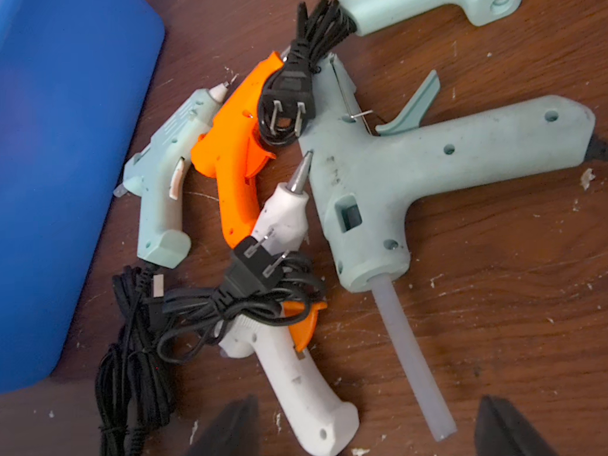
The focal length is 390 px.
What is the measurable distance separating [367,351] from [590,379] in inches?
4.27

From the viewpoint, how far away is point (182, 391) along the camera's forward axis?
0.964ft

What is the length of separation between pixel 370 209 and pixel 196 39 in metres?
0.29

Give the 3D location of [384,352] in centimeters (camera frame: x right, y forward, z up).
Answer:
(4.7, 22.0, -6.4)

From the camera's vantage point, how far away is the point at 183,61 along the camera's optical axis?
395 mm

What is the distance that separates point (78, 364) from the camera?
0.36 meters

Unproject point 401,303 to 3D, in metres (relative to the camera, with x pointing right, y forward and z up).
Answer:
(0.057, 0.221, -0.039)

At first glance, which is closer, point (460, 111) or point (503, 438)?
point (503, 438)

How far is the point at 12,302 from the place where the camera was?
0.33 m

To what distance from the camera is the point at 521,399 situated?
179 millimetres

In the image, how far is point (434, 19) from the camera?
25.2cm

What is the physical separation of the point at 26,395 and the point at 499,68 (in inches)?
18.13

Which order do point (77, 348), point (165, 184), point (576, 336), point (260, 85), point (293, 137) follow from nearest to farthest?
point (576, 336) < point (293, 137) < point (260, 85) < point (165, 184) < point (77, 348)

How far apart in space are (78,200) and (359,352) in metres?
0.28

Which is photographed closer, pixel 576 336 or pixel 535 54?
pixel 576 336

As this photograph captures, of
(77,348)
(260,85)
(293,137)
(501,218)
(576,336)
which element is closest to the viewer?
(576,336)

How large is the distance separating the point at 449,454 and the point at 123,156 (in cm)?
35.9

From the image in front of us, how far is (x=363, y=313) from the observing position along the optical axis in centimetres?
23.2

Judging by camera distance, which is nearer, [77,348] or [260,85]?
[260,85]

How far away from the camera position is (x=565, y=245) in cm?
18.2

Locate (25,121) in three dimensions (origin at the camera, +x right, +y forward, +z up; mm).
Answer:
(-204, 316, 76)

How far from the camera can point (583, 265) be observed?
176 mm

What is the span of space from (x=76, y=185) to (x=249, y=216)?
18.5cm
